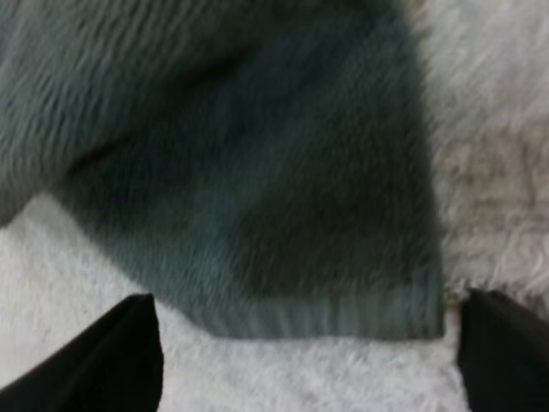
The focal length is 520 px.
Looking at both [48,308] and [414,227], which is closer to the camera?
[414,227]

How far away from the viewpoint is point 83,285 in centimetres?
27.0

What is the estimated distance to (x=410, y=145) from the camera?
0.528 ft

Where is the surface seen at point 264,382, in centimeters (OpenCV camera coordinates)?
(-0.7, 7.0, 21.8)

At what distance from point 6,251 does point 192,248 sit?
15.6cm

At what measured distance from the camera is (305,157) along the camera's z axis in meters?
0.175

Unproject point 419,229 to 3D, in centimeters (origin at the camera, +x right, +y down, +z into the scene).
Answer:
(4.5, 0.5, 16.8)

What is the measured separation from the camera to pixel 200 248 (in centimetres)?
21.4

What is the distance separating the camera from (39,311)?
311 mm

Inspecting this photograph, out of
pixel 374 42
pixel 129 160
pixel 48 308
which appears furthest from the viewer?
pixel 48 308

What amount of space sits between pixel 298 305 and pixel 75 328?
0.503 ft

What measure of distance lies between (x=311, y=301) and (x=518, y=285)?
0.075 meters

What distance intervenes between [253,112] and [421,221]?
2.59 inches

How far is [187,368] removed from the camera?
0.822 feet

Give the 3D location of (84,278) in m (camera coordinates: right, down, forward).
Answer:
(-0.100, 0.033, 0.267)

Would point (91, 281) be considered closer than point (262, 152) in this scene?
No

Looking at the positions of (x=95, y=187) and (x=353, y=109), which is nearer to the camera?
(x=353, y=109)

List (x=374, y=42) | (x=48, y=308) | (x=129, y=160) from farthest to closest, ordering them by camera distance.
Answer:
1. (x=48, y=308)
2. (x=129, y=160)
3. (x=374, y=42)

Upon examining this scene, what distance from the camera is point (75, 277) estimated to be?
27.3 centimetres

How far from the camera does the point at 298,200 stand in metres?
0.183

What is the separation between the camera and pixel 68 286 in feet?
0.921

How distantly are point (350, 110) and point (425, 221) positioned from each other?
0.043 meters

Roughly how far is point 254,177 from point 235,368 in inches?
3.56
